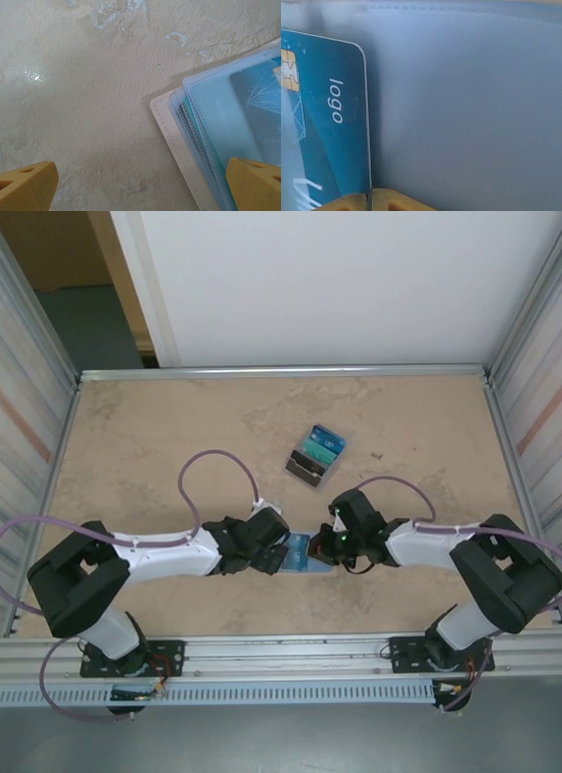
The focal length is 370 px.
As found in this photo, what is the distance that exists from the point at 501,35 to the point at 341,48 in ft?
0.119

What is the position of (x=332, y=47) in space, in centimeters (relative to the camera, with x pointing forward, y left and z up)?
(8.4, 2.1, 1.4)

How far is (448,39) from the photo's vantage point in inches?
2.76

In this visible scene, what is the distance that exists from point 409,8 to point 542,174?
0.039 meters

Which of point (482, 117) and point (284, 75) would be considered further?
point (284, 75)

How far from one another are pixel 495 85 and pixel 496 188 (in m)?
0.021

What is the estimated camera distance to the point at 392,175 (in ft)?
0.305

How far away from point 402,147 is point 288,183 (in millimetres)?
50

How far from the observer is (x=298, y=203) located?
0.115 metres

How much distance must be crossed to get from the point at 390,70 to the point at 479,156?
0.084ft

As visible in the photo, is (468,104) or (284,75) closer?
(468,104)

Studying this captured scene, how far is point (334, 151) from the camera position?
97 millimetres

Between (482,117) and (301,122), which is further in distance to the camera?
(301,122)

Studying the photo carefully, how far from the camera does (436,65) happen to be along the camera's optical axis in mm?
74

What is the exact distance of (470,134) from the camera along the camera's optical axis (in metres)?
0.075

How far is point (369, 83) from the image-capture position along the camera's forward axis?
3.37 inches

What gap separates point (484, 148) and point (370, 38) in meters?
0.033

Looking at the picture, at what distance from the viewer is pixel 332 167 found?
10.0cm

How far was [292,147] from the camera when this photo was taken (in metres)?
0.107

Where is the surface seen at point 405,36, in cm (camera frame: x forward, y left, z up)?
(7.5, 0.3, 1.4)

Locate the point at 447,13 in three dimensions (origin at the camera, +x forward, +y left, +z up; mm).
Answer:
(68, -5, 17)
